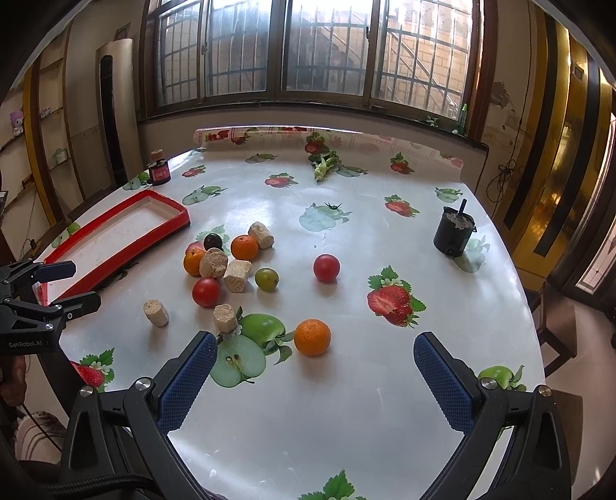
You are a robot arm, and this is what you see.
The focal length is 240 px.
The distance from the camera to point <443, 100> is 1.081 m.
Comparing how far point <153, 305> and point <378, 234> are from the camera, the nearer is point <153, 305>.
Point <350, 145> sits 0.649 m from the camera.
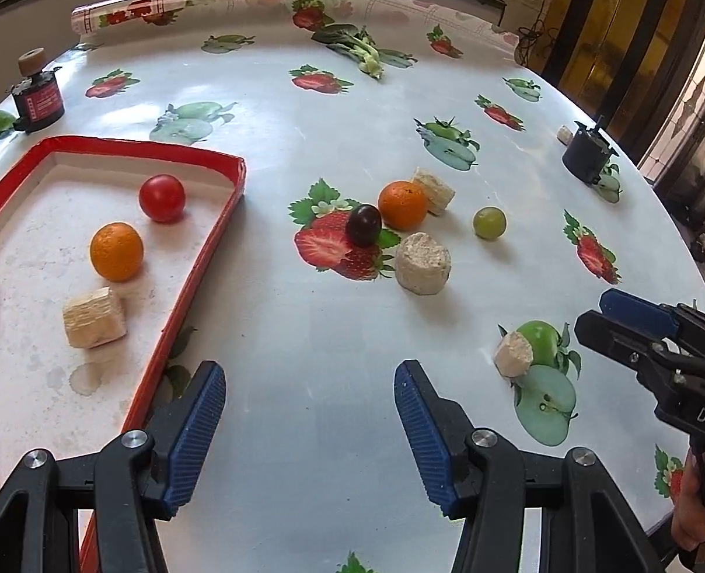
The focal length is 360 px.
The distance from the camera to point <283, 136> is 0.303 m.
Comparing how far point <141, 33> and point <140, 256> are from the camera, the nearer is point <140, 256>.
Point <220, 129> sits 0.294 m from the camera.
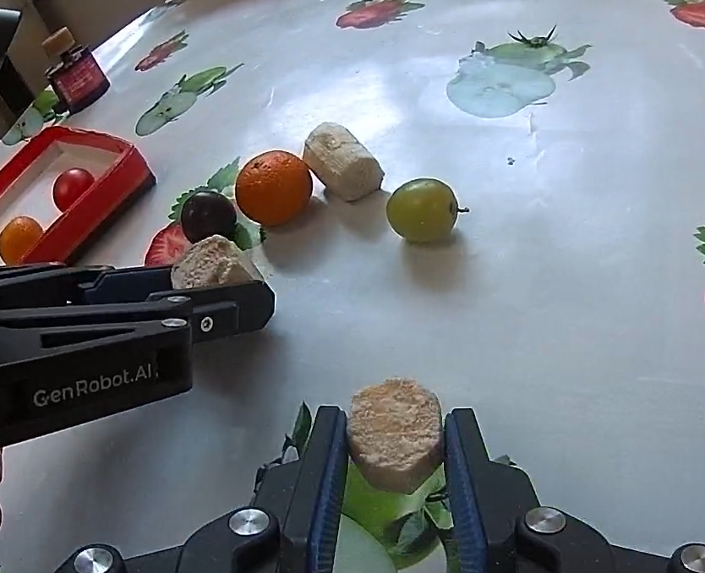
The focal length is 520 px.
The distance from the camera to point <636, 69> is 0.244 m.
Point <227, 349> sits 0.207 m from the camera.
